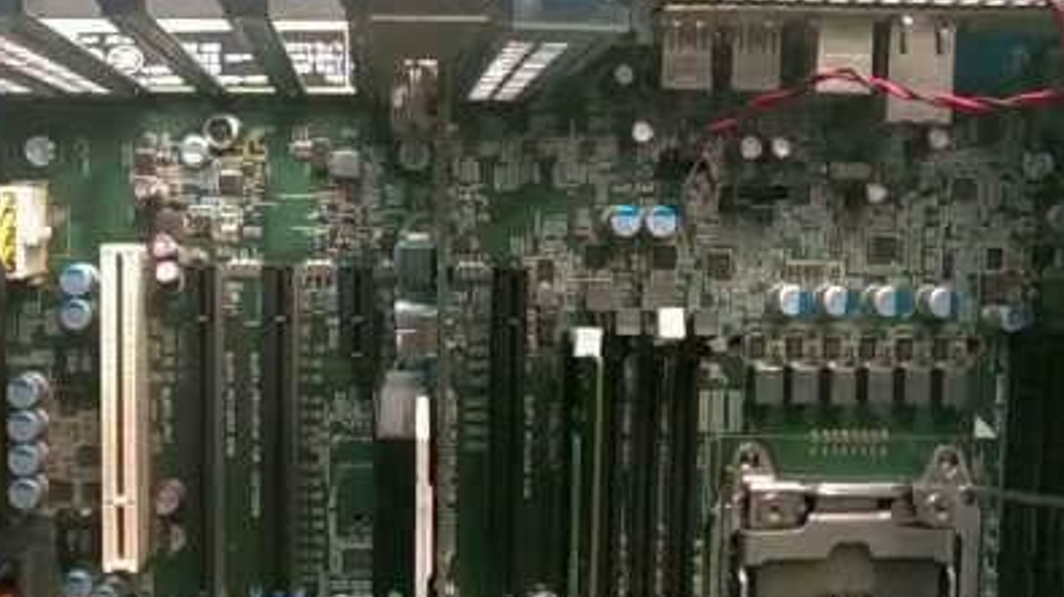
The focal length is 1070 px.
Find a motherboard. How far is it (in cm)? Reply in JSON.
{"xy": [482, 384], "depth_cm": 28.8}
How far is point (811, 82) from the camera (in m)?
0.245
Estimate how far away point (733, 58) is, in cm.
27.0
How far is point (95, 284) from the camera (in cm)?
28.2
